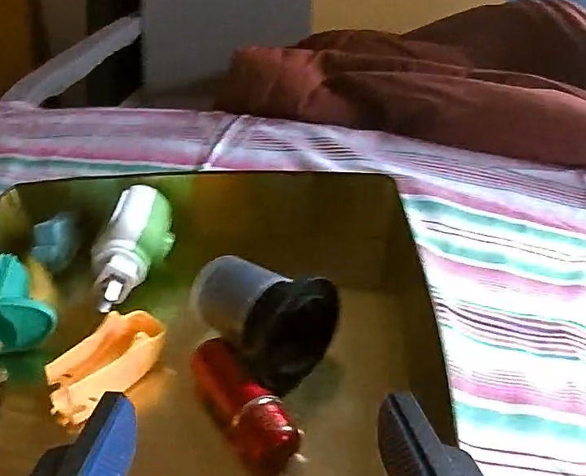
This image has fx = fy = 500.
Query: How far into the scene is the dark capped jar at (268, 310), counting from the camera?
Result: 234 millimetres
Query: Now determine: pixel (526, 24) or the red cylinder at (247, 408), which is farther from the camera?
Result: Pixel (526, 24)
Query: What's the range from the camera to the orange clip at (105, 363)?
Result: 240 millimetres
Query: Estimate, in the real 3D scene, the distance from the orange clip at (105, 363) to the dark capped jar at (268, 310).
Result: 90 millimetres
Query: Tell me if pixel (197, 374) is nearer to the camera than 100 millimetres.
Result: No
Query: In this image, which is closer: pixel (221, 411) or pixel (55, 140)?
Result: Pixel (221, 411)
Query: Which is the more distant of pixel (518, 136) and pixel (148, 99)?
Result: Pixel (148, 99)
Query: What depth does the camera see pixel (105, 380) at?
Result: 230 millimetres
